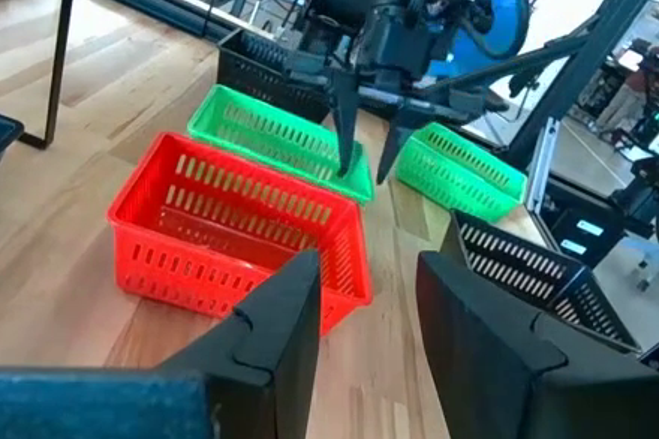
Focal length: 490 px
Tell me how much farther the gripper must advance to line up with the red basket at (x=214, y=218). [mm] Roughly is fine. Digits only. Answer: 246
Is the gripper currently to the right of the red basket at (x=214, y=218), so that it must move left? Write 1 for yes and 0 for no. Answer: 1
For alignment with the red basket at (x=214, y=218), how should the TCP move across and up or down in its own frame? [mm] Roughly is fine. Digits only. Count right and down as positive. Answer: (-102, 92)
